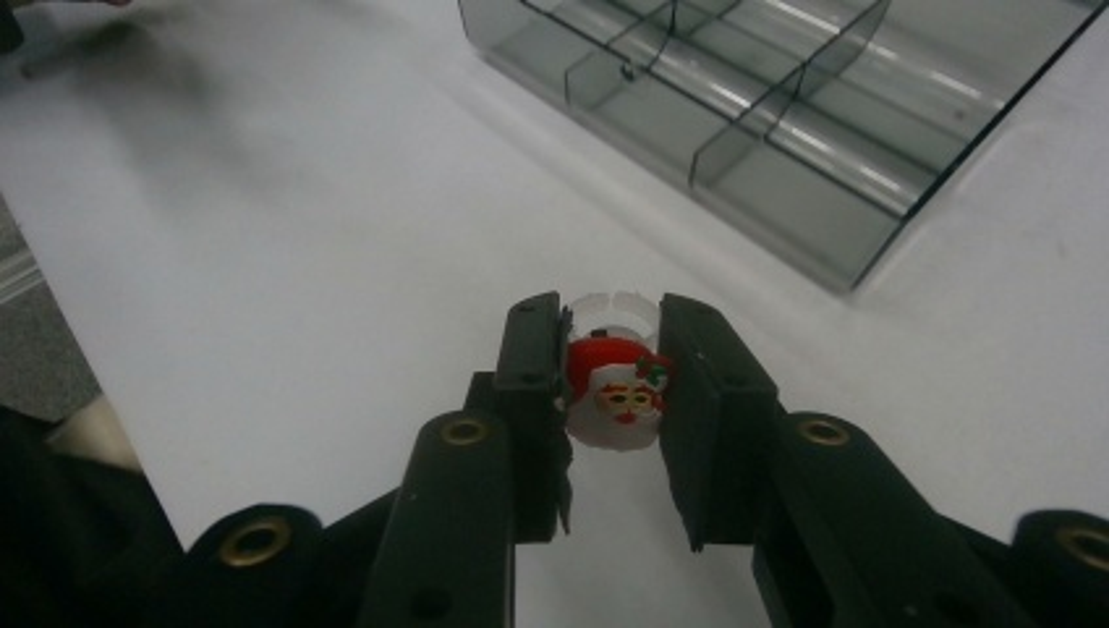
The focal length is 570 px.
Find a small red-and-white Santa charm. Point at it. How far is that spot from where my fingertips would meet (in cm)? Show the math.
Where the fingertips would meet: pixel (598, 346), depth ≈ 11.2 cm
Small red-and-white Santa charm: pixel (618, 372), depth ≈ 8.6 cm
Ahead = object depth − fingertip depth = 8.6 − 11.2 = -2.6 cm
Right of the fingertips ≈ 0.1 cm
Down from the fingertips ≈ 0.2 cm
Straight-line distance = √(ahead² + right² + down²) = √((-2.6)² + 0.1² + 0.2²) = 2.6 cm
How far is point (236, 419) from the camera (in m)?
0.172
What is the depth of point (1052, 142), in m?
0.207
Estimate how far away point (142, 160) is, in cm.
23.0
